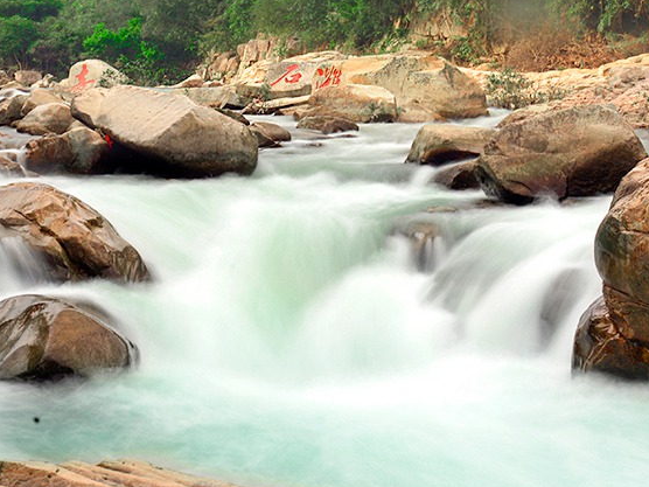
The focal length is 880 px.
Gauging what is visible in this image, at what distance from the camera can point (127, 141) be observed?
9.32 metres

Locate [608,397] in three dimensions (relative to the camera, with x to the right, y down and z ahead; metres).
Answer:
(1.54, 0.83, 4.87)

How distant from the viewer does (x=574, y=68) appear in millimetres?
20713

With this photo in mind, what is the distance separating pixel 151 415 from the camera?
460 cm

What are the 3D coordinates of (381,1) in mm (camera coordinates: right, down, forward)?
(1894, -8113, 29364)

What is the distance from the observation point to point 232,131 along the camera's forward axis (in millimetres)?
9636

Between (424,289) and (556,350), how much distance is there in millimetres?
1398

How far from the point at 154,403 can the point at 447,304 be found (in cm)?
253

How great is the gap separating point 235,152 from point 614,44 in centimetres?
1379

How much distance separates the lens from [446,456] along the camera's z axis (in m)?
4.18

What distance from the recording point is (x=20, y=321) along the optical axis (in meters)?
5.08

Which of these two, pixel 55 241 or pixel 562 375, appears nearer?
pixel 562 375

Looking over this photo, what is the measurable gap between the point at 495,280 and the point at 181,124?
417 cm

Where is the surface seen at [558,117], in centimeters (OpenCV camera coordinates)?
(209, -113, 795)

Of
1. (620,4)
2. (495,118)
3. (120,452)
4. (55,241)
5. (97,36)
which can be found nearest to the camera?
(120,452)

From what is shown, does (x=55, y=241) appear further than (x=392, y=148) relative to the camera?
No

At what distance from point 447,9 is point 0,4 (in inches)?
1447

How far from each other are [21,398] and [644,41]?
18.5 metres

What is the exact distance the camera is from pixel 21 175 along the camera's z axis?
946 cm

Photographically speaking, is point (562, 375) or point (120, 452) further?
point (562, 375)

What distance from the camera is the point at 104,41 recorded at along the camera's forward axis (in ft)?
154

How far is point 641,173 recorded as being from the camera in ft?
18.1

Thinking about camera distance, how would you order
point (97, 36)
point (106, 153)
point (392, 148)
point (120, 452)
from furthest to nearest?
point (97, 36)
point (392, 148)
point (106, 153)
point (120, 452)
